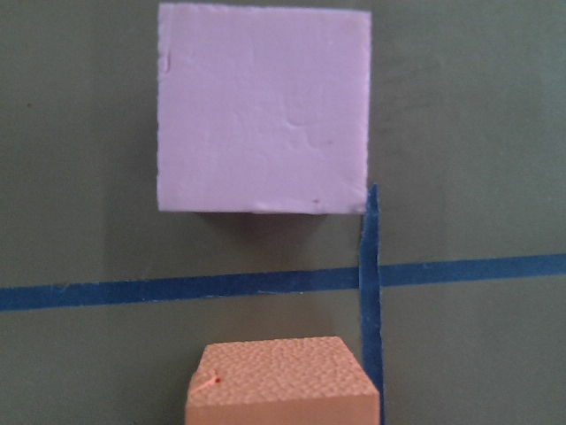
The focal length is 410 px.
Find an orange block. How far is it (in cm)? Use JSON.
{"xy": [305, 381], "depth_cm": 13.6}
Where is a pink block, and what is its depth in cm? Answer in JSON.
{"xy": [263, 101], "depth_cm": 12.3}
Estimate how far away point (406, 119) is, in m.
0.19
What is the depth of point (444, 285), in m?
0.19
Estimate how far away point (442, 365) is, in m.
0.19
